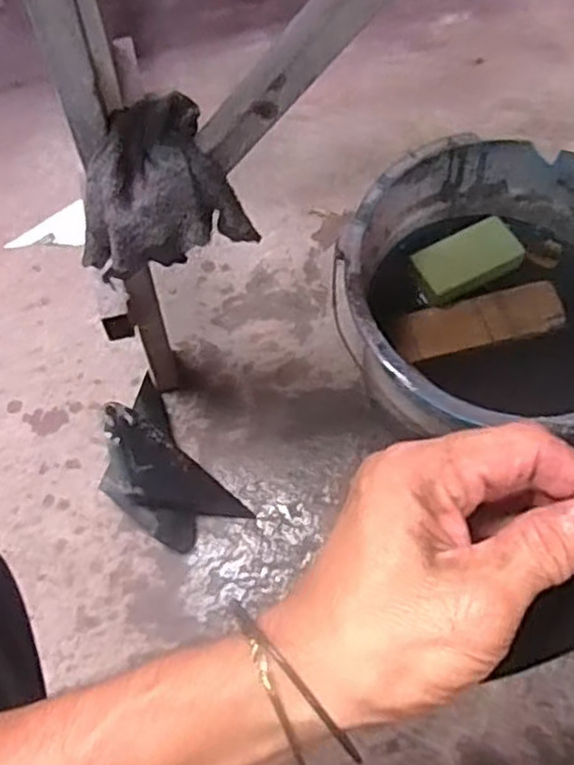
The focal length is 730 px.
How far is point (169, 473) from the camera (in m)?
0.719
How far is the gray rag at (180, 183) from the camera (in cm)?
50.6
